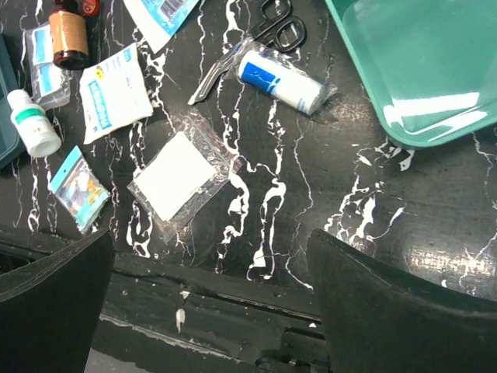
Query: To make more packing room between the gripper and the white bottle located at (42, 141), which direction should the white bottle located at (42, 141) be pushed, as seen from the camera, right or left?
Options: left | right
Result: left
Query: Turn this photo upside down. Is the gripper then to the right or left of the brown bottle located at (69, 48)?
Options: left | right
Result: left
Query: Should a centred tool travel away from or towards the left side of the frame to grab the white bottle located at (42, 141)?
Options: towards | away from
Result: towards
